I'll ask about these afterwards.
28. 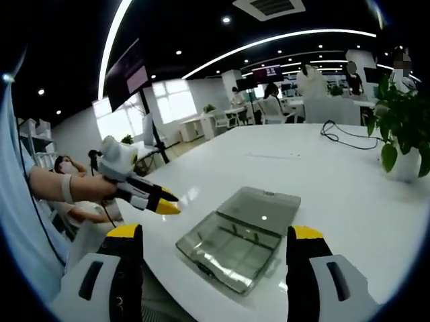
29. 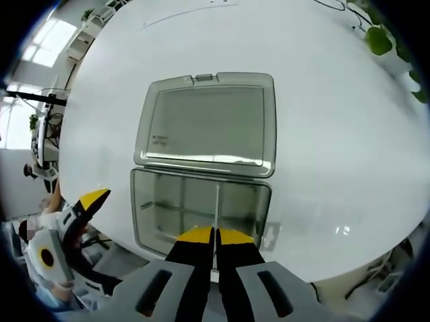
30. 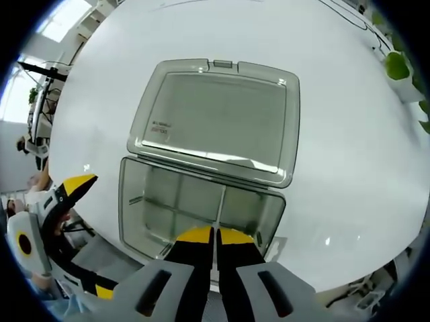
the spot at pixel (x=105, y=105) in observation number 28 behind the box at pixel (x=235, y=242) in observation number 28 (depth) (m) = 3.0
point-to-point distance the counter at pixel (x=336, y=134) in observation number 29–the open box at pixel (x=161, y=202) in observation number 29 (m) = 0.3
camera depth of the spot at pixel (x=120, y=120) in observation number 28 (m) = 3.7
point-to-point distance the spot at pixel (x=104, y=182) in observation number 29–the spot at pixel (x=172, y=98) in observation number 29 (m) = 0.2
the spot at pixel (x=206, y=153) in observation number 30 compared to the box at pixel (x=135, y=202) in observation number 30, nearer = spot at pixel (x=206, y=153) in observation number 30
